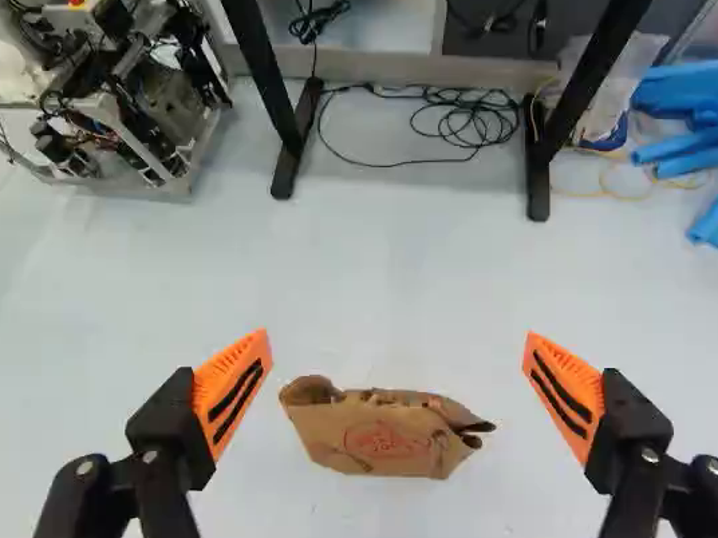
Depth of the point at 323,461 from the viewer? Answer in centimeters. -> ~69.9cm.
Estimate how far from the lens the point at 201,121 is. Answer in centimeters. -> ~117.5cm.
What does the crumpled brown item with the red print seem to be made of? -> It seems to be made of paper.
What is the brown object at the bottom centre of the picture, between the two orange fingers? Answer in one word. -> Bag
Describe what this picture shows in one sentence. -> Two orange gripper fingers reach toward a crumpled brown paper bag on a pale surface, with black cables, dark legs, some machinery and blue items further back.
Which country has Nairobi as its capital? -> Kenya
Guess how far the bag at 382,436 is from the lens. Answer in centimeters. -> ~60.9cm.
